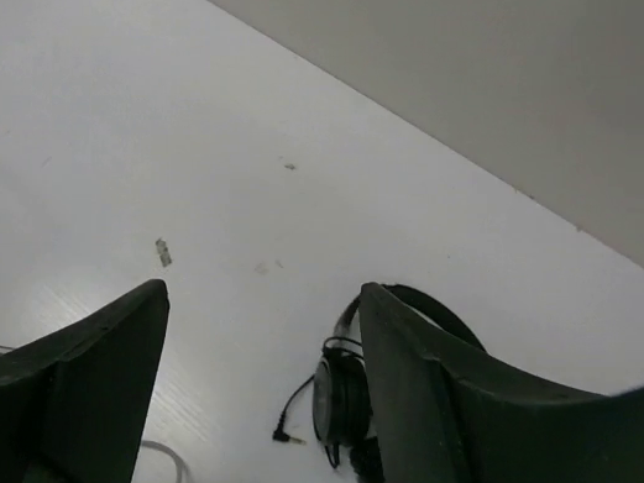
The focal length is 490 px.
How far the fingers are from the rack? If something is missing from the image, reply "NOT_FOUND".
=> NOT_FOUND
